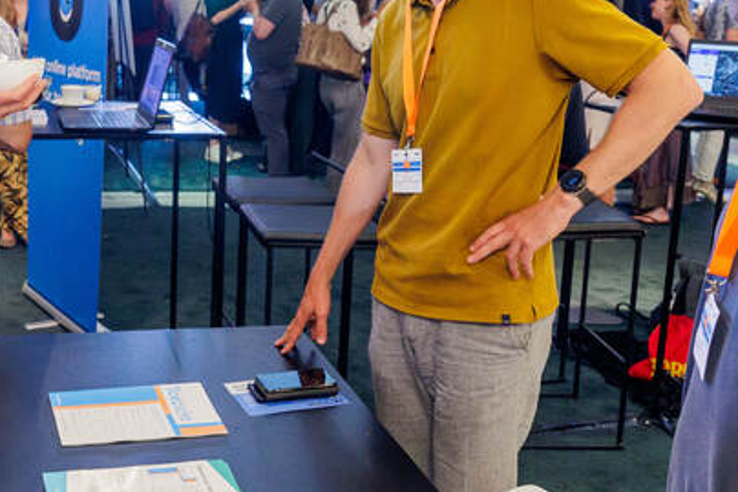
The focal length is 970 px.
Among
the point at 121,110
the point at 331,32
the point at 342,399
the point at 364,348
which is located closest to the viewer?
the point at 342,399

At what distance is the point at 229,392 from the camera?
1.62 metres

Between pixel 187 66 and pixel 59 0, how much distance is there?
489cm

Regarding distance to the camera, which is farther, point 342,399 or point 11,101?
point 342,399

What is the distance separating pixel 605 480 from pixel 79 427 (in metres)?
2.12

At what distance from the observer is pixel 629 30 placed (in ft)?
5.59

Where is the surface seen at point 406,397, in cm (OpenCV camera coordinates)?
(7, 29, 192)

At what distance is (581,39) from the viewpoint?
67.1 inches

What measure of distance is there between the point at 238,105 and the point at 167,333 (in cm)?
627

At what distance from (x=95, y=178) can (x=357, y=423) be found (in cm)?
243

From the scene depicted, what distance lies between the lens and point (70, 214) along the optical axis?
3804 mm

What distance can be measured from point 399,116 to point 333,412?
606 mm

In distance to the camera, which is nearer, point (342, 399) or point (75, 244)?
point (342, 399)

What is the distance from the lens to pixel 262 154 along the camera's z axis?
760 cm

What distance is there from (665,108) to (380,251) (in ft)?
1.91

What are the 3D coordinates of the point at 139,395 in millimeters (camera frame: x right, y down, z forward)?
(-373, 244, 1561)

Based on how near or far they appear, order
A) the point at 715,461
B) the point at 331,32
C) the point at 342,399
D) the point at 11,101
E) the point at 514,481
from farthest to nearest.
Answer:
the point at 331,32 > the point at 514,481 > the point at 342,399 > the point at 11,101 > the point at 715,461

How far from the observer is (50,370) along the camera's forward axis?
1.66m

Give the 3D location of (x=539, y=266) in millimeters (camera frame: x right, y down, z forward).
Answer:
(307, 34, 1856)

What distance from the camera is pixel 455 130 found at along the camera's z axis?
1.75m

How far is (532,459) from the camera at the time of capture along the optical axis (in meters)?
3.24

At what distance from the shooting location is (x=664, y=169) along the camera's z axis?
6464 millimetres

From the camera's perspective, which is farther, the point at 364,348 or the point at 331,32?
the point at 331,32
